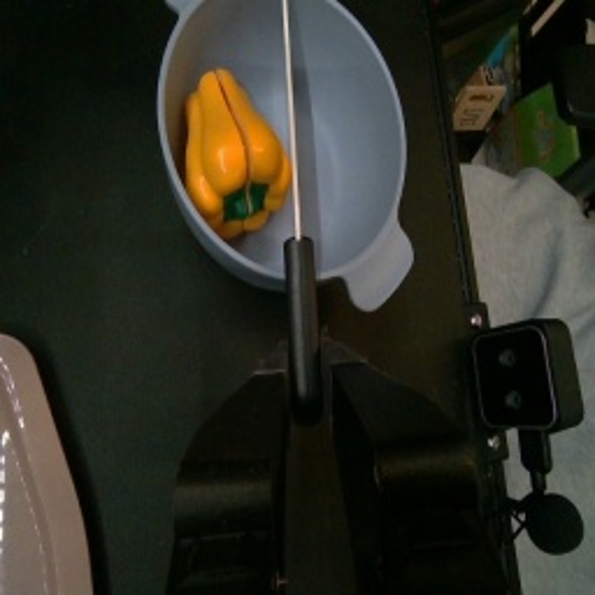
dist the surface at (247,300) to the surface at (24,235)	11 centimeters
dist the surface at (145,359) to the surface at (542,407)	22 centimeters
dist the surface at (110,284) to the surface at (433,238)	19 centimeters
the surface at (542,407) distance from lens	20 centimeters
the surface at (247,300) range from camera	20 centimeters
